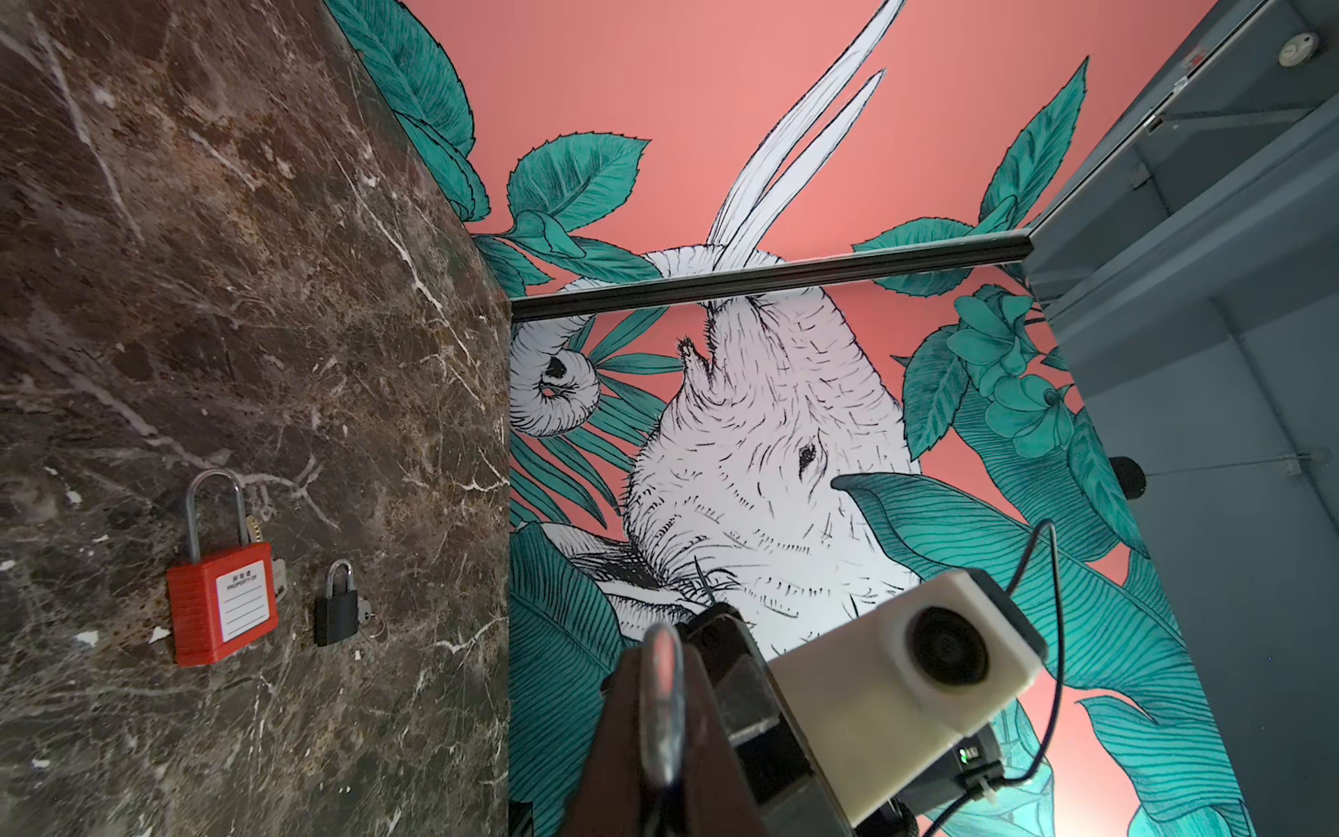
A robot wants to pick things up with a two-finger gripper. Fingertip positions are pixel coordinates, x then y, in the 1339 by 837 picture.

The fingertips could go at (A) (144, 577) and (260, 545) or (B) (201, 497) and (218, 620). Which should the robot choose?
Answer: A

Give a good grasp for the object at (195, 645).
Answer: [[127, 632], [273, 553]]

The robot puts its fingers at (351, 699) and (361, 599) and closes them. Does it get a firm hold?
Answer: No

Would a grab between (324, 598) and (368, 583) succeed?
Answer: No

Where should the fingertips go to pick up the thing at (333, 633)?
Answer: [[328, 656], [334, 548]]

